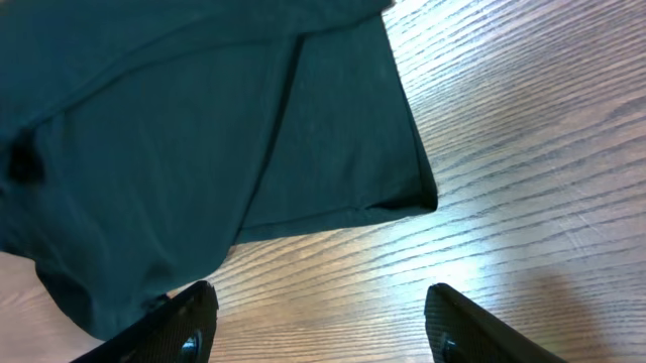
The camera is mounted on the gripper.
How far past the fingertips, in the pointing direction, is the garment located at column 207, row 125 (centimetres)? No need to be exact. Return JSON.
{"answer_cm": 19}
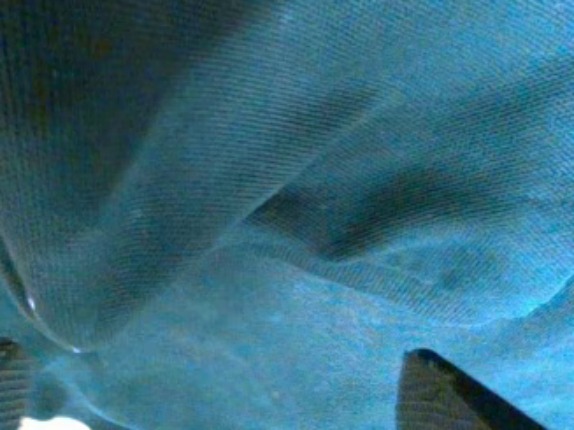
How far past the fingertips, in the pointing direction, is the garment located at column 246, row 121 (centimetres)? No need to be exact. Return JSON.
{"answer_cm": 5}
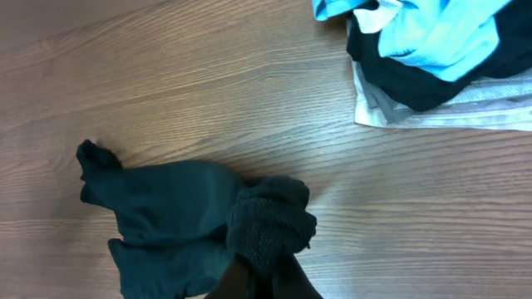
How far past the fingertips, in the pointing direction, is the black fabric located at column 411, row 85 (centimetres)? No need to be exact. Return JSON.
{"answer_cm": 20}
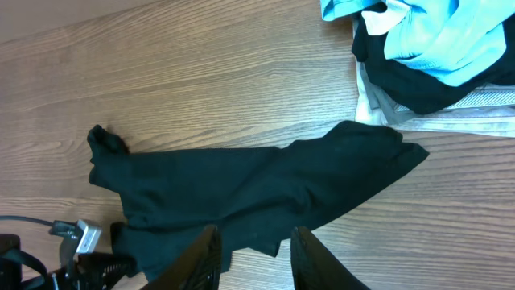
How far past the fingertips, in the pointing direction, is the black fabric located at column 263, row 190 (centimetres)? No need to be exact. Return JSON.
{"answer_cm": 27}
